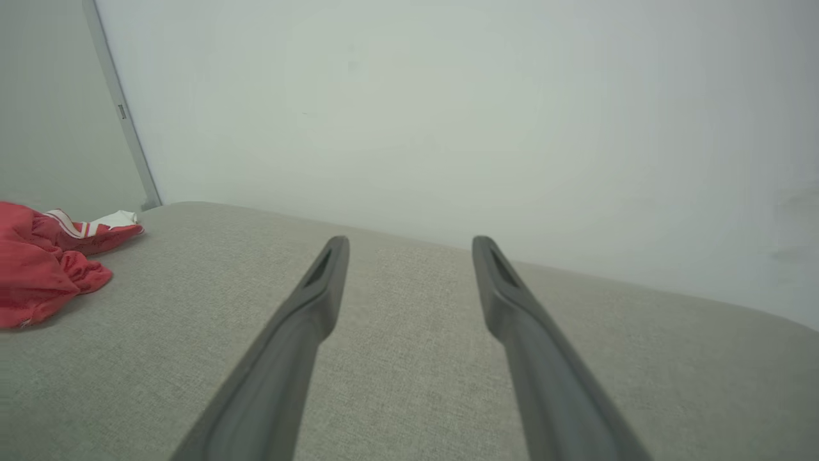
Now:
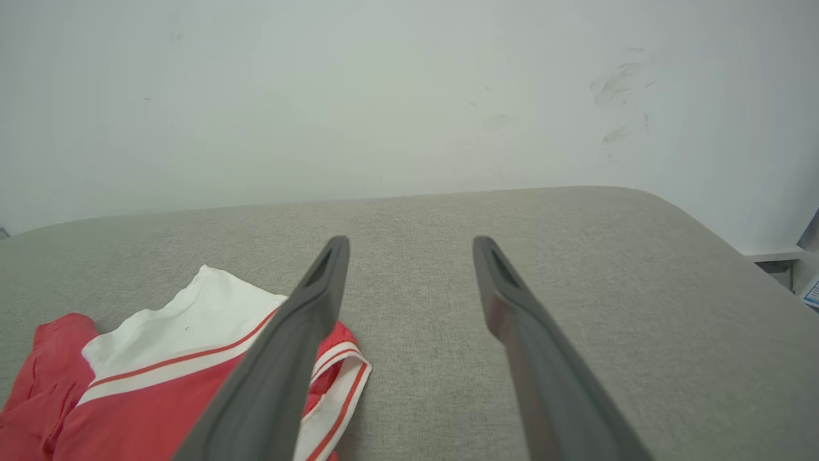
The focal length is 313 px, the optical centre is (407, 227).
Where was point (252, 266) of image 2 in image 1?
[390, 310]
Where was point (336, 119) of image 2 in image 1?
[475, 169]
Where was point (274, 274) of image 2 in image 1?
[412, 327]
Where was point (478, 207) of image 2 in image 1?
[625, 307]
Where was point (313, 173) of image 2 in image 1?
[435, 212]
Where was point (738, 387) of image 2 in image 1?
out of view
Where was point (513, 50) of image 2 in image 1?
[689, 140]
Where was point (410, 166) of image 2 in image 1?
[536, 230]
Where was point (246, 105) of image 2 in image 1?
[394, 139]
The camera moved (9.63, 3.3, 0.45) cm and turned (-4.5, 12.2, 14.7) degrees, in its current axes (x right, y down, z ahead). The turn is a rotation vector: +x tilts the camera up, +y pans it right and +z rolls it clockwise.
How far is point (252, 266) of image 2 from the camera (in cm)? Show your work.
Match in image 1: (390, 310)
Lens distortion: small
With the camera's turn undone = (390, 310) rotated by (4.5, -12.2, -14.7) degrees = (342, 296)
Shift in x = 342 - 252 = 90 px
Pixels from centre = 342 - 407 = -65 px
Depth = (focal length × move right - pixels from centre × move ahead) / shift = (313 × 9.63 - (-65) × 0.45) / 90 = (3014.19 - (-29.25)) / 90 = 3043.44 / 90 = 33.8 cm
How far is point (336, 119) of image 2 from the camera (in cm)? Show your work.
Match in image 1: (475, 169)
Lens distortion: small
With the camera's turn undone = (475, 169) rotated by (4.5, -12.2, -14.7) degrees = (389, 138)
Shift in x = 389 - 336 = 53 px
Pixels from centre = 389 - 407 = -18 px
Depth = (focal length × move right - pixels from centre × move ahead) / shift = (313 × 9.63 - (-18) × 0.45) / 53 = (3014.19 - (-8.1)) / 53 = 3022.29 / 53 = 57.0 cm
